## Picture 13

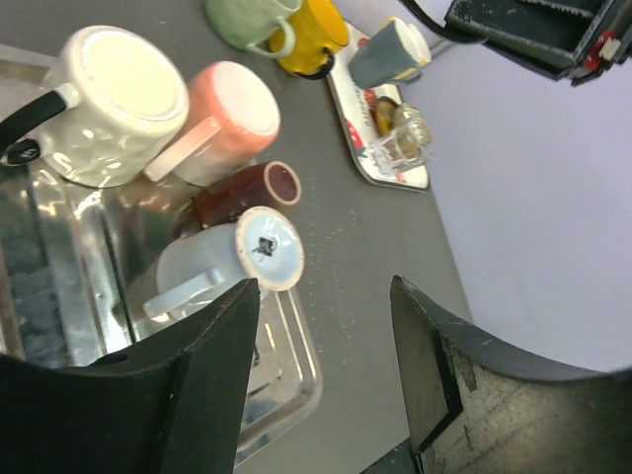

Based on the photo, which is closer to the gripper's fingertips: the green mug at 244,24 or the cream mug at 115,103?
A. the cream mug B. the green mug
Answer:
A
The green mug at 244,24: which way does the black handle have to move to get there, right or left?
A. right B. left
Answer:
A
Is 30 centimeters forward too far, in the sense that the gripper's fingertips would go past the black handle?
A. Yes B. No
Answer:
A
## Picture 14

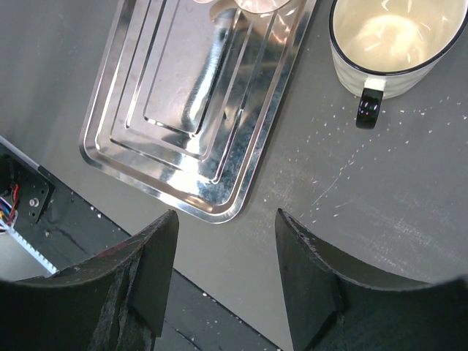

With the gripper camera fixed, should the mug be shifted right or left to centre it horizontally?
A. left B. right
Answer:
A
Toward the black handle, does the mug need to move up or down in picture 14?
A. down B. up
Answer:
A
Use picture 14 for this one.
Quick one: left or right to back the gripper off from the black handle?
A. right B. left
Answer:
B
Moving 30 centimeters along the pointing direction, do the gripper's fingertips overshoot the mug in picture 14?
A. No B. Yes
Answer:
B
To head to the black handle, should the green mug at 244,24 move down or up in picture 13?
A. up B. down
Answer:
B
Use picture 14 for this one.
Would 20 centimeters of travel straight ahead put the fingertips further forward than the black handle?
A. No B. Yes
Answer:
B
